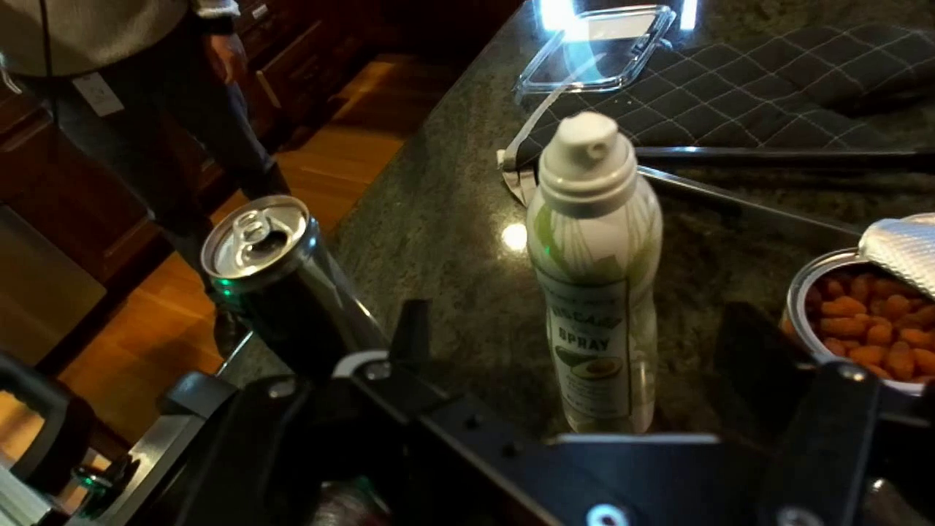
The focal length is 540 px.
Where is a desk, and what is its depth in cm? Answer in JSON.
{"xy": [453, 212], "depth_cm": 47.5}
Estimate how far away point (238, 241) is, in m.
0.259
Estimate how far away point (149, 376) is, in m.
1.607
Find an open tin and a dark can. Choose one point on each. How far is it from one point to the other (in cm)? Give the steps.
Open tin: pixel (796, 299), depth ~ 28.6 cm
Dark can: pixel (307, 315), depth ~ 27.3 cm
Offset in the image plane ~ 25.7 cm
Depth offset = 28.6 - 27.3 = 1.3 cm
Distance = sqrt(offset in the image plane**2 + depth offset**2) = sqrt(25.7**2 + 1.3**2) = 25.7 cm
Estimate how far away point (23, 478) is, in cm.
47.0
